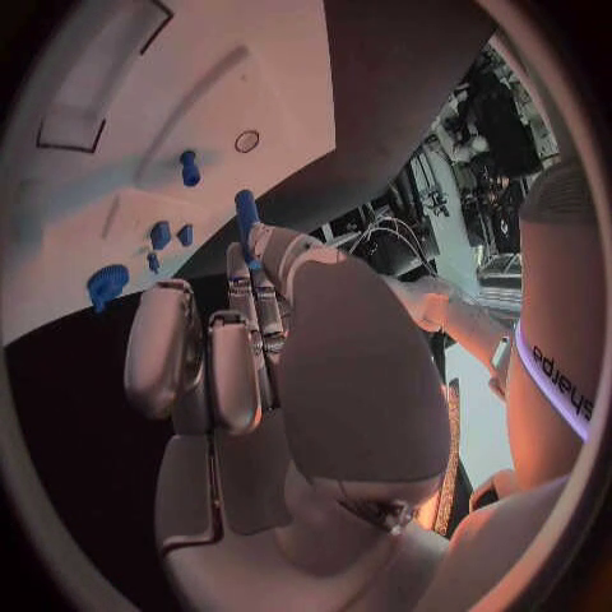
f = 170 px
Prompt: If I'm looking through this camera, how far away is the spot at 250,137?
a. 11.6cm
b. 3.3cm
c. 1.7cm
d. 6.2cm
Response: a

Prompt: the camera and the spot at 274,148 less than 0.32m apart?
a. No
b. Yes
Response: b

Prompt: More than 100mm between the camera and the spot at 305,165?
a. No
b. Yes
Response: b

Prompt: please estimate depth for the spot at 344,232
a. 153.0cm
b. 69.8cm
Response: a

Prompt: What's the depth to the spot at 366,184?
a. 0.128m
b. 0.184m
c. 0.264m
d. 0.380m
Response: d

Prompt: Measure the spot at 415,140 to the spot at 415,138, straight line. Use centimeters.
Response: 1.2cm.

